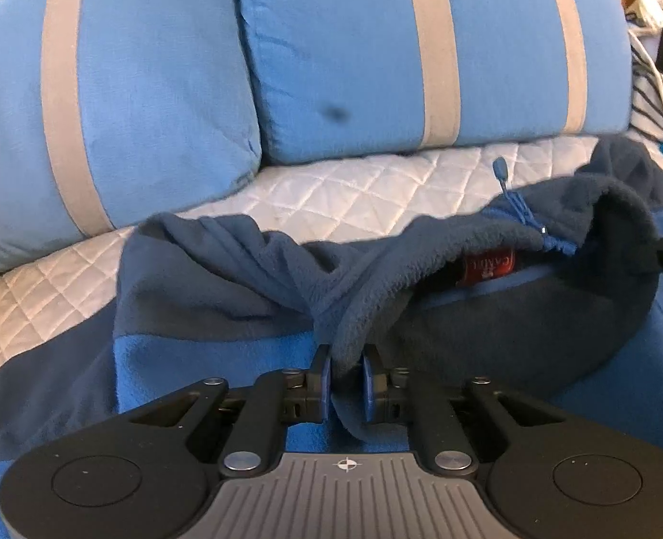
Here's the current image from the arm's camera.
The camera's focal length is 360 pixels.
So how far away from us is the bed at pixel (345, 193) in this picture? Tell me briefly.
The bed at pixel (345, 193) has a depth from the camera of 35.3 centimeters.
depth from camera for point (226, 166)
Tell me briefly.
The estimated depth of point (226, 166) from the camera is 35.6 centimeters.
Give the depth of point (102, 522) relative to the camera. Tell me briefly.
The camera is separated from point (102, 522) by 4.0 centimeters.
If you measured straight from the bed at pixel (345, 193) to point (542, 22) with a ruler, what would you get? Tell me briefly.
As the crow flies, the bed at pixel (345, 193) to point (542, 22) is 36.3 centimeters.
